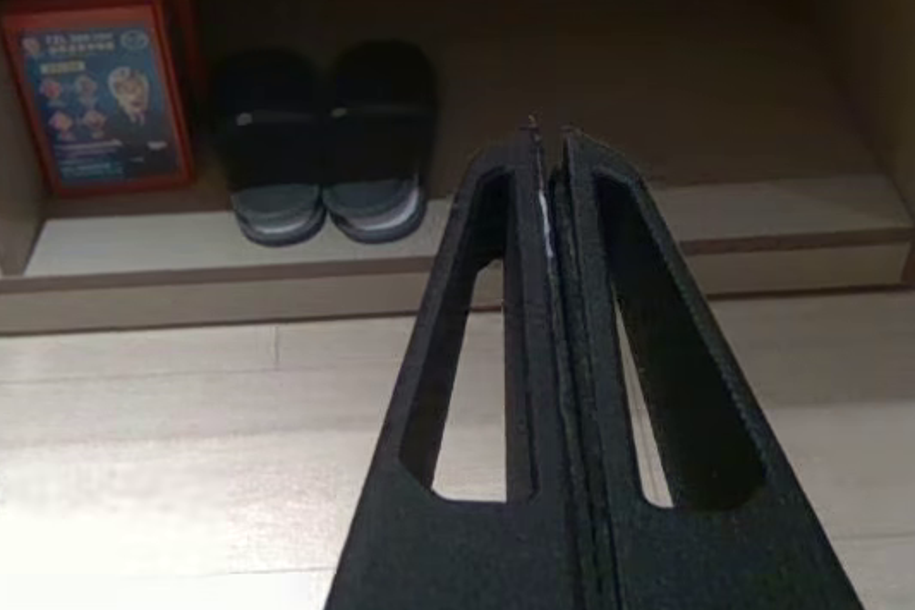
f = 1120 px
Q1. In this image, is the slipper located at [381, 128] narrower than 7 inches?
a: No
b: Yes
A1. b

